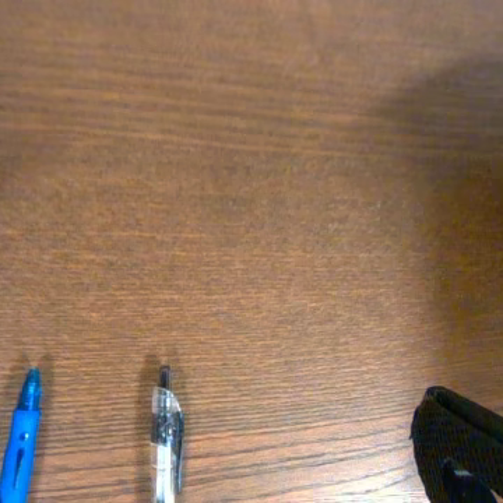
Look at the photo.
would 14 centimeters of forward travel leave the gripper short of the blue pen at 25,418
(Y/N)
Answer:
N
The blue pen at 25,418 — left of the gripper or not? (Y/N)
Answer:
Y
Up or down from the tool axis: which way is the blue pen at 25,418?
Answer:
down
